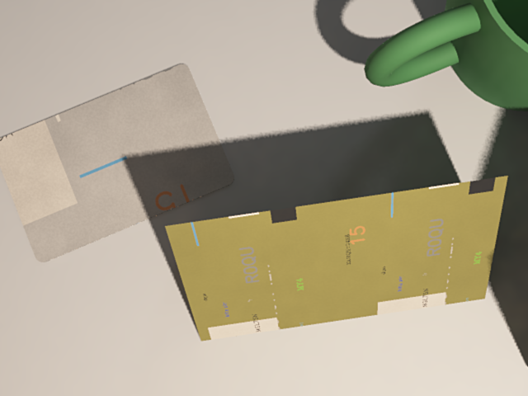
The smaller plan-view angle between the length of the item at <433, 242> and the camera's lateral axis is 8°.
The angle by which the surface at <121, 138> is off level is 0°.
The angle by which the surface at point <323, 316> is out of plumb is 36°.
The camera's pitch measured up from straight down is 6°.
